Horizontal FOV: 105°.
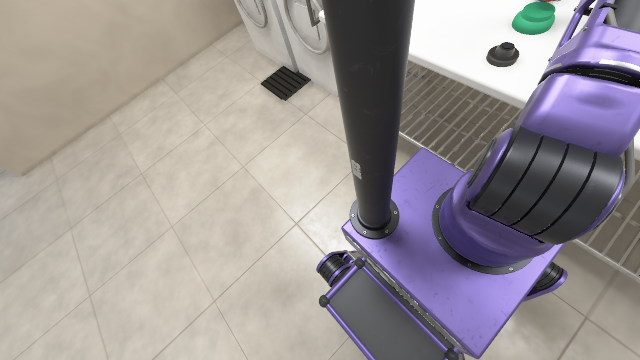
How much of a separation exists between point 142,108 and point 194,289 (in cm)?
181.8

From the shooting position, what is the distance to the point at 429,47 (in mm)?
780

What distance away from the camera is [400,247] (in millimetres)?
424

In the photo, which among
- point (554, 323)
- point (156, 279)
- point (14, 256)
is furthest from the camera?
point (14, 256)

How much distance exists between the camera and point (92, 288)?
1.527 meters

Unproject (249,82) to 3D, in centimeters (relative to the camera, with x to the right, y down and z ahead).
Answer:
(-61.3, -84.7, 215.5)

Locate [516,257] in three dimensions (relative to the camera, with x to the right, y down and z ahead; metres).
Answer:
(0.250, 0.098, 0.315)

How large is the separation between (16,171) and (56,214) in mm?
733

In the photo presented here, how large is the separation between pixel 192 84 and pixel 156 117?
1.446ft

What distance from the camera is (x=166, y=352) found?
1.271 m

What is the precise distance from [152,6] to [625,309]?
347.5 centimetres

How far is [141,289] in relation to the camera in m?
1.459

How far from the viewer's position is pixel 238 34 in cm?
255.5

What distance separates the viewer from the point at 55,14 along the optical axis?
5.786 feet

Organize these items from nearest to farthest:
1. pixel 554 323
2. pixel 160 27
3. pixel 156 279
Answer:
pixel 554 323 < pixel 156 279 < pixel 160 27

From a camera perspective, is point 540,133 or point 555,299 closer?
point 540,133

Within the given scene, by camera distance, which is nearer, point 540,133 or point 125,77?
point 540,133

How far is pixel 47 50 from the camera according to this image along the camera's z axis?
183.8 centimetres

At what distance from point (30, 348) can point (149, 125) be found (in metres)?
1.627

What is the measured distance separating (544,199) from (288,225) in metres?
1.313

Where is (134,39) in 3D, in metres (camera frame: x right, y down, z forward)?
(-1.596, -1.209, 2.132)

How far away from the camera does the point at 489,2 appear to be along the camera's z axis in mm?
822

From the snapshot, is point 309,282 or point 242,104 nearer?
point 309,282
